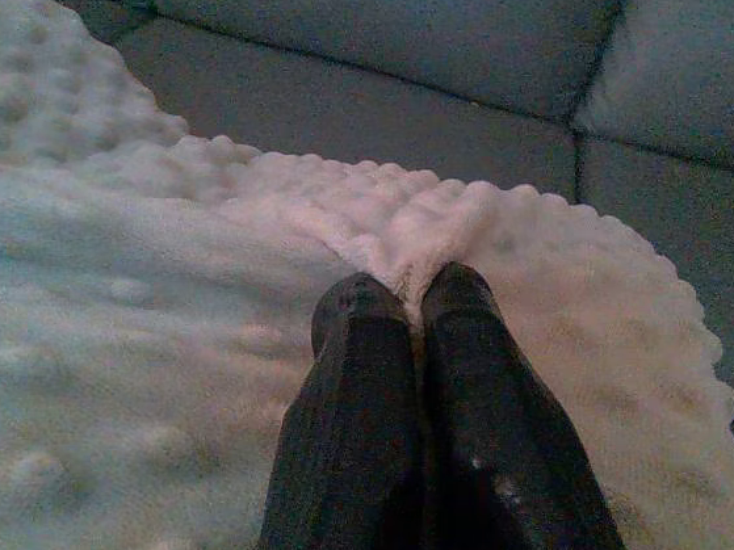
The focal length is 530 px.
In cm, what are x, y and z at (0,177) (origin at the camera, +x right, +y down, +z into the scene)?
(-8.3, -2.2, 11.8)

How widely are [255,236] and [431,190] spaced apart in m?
0.06

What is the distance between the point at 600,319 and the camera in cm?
12.2

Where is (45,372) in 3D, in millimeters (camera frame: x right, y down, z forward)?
(-52, 16, 85)

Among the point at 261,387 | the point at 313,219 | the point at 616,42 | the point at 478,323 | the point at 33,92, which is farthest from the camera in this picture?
the point at 616,42

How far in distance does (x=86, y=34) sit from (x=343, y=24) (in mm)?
450

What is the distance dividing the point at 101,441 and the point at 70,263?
0.04 meters

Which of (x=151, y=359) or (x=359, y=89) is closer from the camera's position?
(x=151, y=359)

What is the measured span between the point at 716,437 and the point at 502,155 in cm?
48.6

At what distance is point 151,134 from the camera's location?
0.547 ft

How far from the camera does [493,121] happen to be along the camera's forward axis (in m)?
0.59

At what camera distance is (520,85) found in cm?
59.1

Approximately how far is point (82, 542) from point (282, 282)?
5.6 centimetres

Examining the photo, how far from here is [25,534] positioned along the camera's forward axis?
70 mm

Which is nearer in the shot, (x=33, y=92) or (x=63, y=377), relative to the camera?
(x=63, y=377)

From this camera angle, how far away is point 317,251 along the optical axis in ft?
0.37

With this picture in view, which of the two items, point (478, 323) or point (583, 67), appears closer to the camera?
point (478, 323)

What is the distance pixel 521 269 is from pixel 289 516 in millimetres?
88

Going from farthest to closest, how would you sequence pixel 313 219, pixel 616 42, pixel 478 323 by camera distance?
pixel 616 42, pixel 313 219, pixel 478 323

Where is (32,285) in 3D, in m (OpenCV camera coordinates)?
(-0.066, 0.002, 0.103)

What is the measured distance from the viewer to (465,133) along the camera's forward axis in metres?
0.57

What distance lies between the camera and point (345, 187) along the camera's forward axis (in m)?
0.15

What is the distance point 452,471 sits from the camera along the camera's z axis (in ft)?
0.20
